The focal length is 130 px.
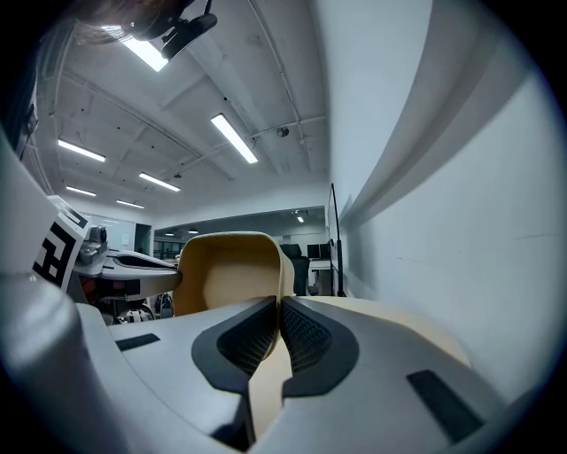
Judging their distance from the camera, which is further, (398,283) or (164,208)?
(164,208)

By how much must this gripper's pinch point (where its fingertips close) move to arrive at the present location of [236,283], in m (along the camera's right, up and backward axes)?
(-0.051, -0.016, -0.045)

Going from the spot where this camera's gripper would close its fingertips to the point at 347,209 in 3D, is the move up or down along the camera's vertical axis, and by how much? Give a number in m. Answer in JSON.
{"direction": "up", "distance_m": 0.246}

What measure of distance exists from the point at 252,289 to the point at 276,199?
3.53 m

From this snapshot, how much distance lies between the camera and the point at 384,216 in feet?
2.77

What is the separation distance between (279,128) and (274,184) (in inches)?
72.36

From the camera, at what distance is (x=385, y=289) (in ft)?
2.61

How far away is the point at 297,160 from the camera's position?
319.3 cm

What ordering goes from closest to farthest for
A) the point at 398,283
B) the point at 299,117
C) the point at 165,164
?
the point at 398,283
the point at 299,117
the point at 165,164

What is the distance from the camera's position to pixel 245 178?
3921mm

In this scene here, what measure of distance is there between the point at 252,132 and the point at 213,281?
2.67 m

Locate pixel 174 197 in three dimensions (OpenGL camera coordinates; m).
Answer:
(-4.558, 1.236, -4.596)

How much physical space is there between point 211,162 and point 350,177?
3278mm

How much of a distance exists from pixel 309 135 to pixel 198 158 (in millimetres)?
2780

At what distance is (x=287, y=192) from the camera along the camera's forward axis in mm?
3537

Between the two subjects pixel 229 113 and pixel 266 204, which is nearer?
pixel 229 113

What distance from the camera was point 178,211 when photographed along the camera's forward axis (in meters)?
4.42

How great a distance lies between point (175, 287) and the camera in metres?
0.14

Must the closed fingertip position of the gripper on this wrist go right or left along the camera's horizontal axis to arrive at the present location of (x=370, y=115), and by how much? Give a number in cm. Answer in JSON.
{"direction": "right", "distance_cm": 45.5}

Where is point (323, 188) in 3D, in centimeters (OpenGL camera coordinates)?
(105.9, 100.0, -331.4)

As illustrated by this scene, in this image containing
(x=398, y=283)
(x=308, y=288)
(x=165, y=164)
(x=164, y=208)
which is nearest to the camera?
(x=398, y=283)

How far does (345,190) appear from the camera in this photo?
1448mm

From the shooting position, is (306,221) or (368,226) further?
(306,221)

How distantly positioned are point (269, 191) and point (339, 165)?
2.40 meters

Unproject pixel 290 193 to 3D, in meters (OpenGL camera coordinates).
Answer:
(0.189, 0.890, -3.514)

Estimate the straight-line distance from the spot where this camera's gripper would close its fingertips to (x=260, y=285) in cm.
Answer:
4.6

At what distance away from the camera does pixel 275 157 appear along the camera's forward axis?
297.0 centimetres
